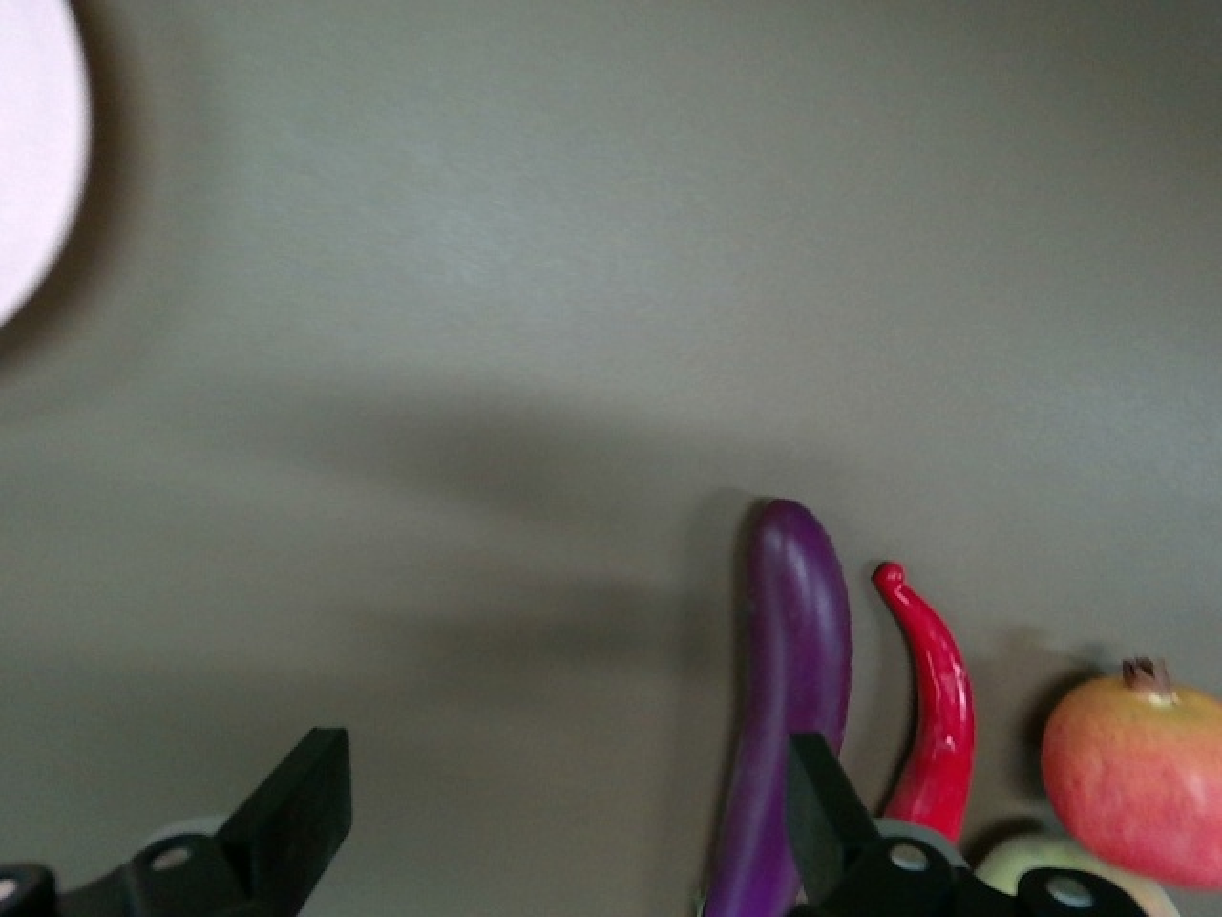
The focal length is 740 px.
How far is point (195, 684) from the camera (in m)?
0.28
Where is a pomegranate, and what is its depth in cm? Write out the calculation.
Position in the image: (1131, 753)
Endpoints: (1131, 660), (1131, 870)
Apparent span = 870 - 660 = 210 px
True span ≈ 8.0 cm
Depth = focal length * true span / apparent span = 740 * 8.0 / 210 = 28.2 cm
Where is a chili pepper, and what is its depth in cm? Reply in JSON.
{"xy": [936, 778], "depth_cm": 31.1}
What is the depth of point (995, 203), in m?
0.29
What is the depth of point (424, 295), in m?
0.27
